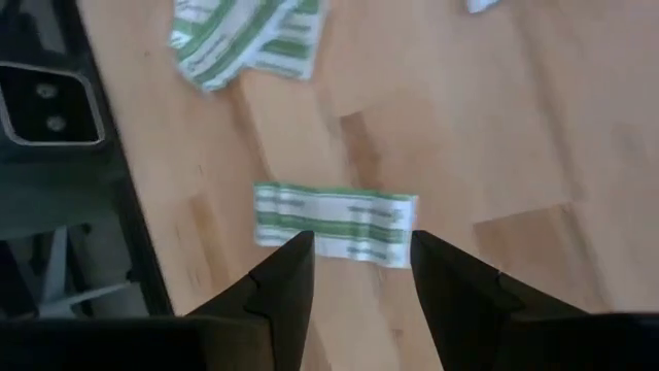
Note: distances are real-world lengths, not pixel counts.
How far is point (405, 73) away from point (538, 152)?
Roughly 62 millimeters
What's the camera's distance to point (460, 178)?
Roughly 142 millimeters
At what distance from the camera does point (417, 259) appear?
Roughly 97 millimeters
